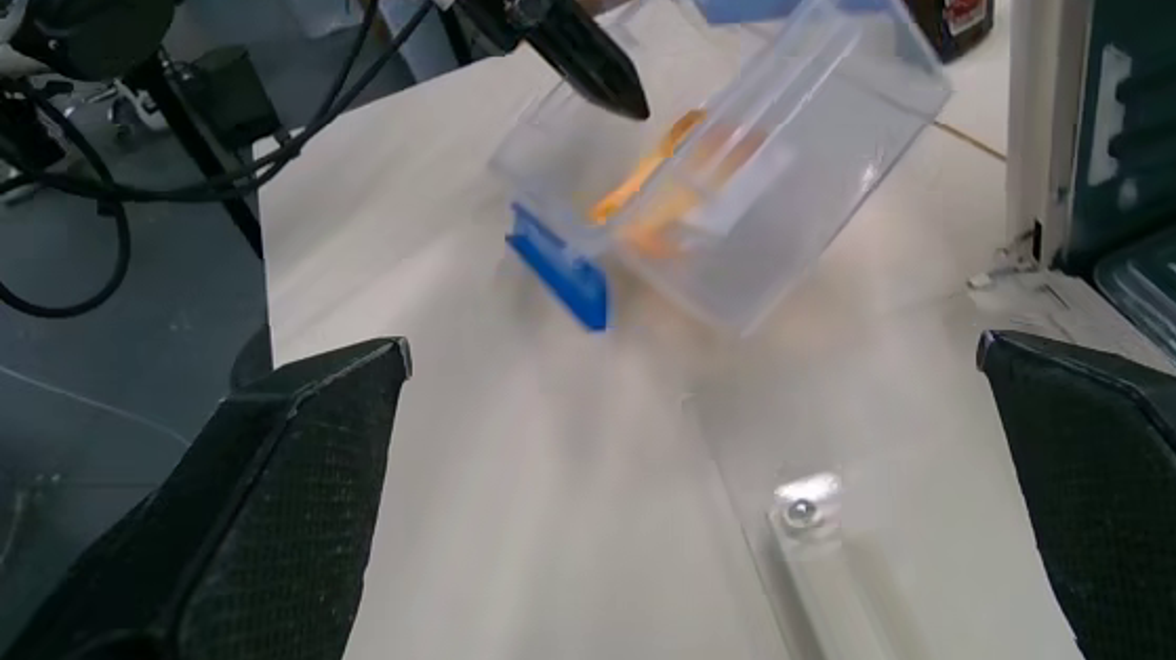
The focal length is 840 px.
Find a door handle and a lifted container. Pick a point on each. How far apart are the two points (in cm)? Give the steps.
Door handle: at (840, 631), depth ≈ 25.7 cm
Lifted container: at (726, 177), depth ≈ 31.4 cm
Difference in the image plane ≈ 15.2 cm
Depth difference = 31.4 − 25.7 = 5.7 cm
Straight-line distance = √(difference in the image plane² + depth difference²) = √(15.2² + 5.7²) = 16.2 cm
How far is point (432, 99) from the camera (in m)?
0.649
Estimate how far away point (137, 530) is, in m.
0.061
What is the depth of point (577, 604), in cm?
29.2
